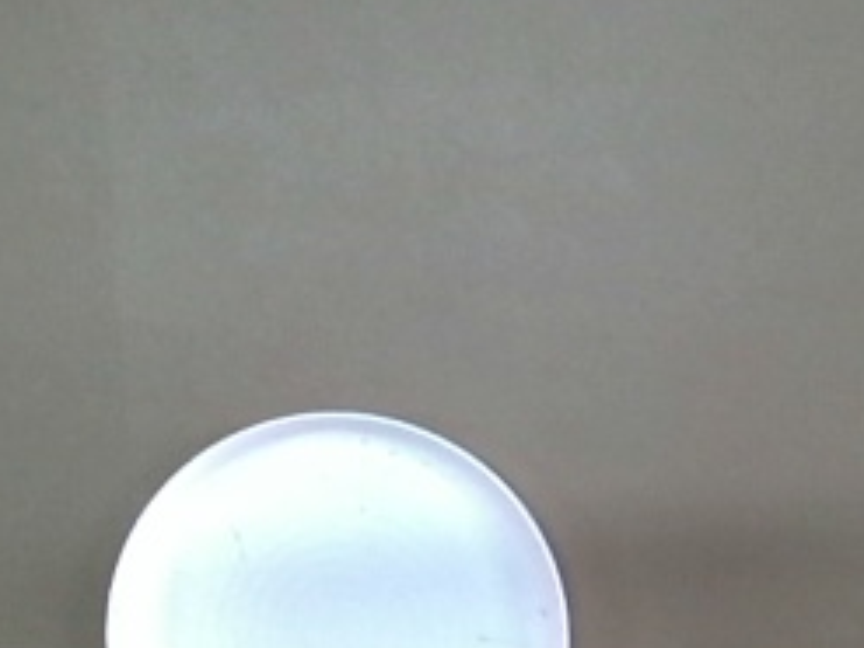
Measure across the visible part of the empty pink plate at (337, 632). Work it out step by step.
True size ≈ 18.6 cm
Edge pixels: (106, 639), (568, 639)
Size in the image = 568 - 106 = 462 px
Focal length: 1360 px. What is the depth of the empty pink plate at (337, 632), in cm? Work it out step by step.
Depth = focal length · true size / size in the image = 1360 · 18.6 / 462 = 54.8 cm
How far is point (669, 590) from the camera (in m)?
0.557
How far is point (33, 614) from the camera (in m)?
0.559
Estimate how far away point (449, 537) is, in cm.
55.1
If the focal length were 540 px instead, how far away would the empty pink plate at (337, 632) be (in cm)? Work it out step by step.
Depth = focal length · true size / size in the image = 540 · 18.6 / 462 = 21.7 cm
